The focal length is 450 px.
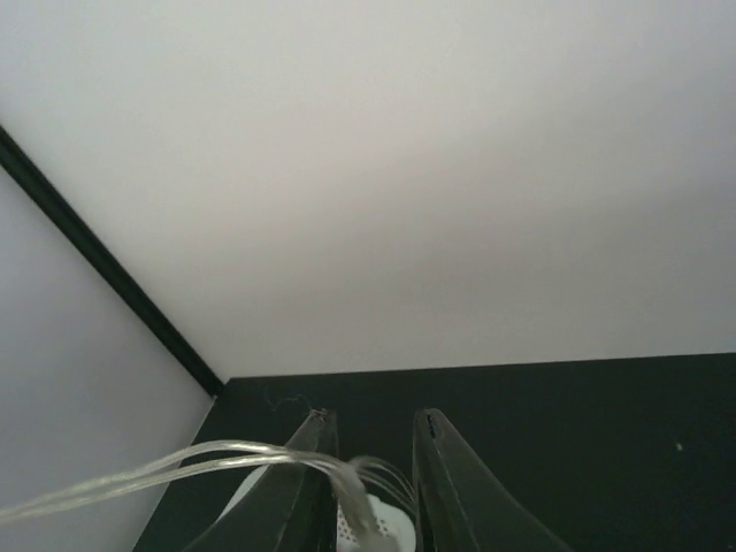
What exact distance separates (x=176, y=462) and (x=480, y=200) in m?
0.749

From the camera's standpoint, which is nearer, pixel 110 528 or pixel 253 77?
pixel 253 77

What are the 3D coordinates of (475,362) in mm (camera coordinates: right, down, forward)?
(188, 143, 755)

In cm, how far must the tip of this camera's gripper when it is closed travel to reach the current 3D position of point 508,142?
47.0

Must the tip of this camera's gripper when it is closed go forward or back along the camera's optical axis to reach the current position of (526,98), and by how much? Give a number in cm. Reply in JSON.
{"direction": "forward", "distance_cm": 36.8}

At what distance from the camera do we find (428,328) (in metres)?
0.727

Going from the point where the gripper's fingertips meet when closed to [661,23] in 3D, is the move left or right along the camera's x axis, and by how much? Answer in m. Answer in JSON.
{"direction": "right", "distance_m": 0.262}

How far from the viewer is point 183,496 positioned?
2.558ft

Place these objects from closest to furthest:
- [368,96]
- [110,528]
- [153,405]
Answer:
1. [368,96]
2. [110,528]
3. [153,405]

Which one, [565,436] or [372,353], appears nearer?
[565,436]

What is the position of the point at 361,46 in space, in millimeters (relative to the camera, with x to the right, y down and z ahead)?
(-2, -242, 470)

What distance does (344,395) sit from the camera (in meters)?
0.819

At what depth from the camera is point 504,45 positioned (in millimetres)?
437

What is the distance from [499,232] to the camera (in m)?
0.577

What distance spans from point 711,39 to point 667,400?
0.434 metres

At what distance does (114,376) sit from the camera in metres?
0.803

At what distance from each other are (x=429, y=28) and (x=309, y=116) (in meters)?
0.169

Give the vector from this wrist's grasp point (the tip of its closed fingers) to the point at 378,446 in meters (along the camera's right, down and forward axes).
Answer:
(0.022, 0.233, 0.612)

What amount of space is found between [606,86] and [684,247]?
0.228 metres

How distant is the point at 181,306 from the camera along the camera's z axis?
0.855 meters

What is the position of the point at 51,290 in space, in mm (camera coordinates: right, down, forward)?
(-509, 21, 725)

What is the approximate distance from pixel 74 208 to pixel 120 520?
542 mm

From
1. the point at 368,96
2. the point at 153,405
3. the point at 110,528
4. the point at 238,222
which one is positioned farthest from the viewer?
the point at 153,405

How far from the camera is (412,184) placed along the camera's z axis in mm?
563

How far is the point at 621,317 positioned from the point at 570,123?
0.984 ft

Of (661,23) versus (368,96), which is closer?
(661,23)

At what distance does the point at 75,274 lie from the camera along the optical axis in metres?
0.765
